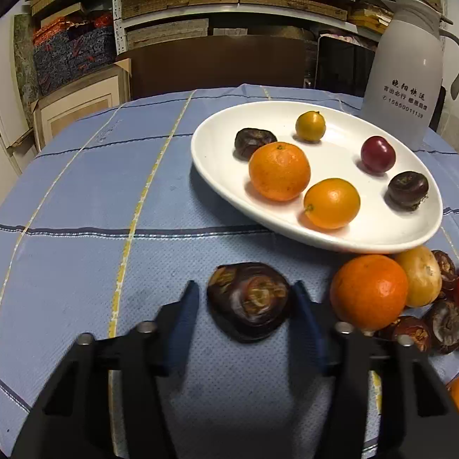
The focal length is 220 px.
How wide must the gripper open to fit around the dark purple fruit seen at (248, 295)? Roughly is fine. Use a full sentence.
Answer:
Edge to edge, the dark purple fruit seen at (248, 295) spans 4 cm.
I want to know how far the tall white thermos jug is from the camera. Roughly is fine. Use a full sentence.
Answer:
The tall white thermos jug is at a depth of 23 cm.
closer one? the dark purple fruit seen at (248, 295) / the white plate
Use a full sentence.
Answer:
When the dark purple fruit seen at (248, 295) and the white plate are compared by distance to the camera, the closer is the dark purple fruit.
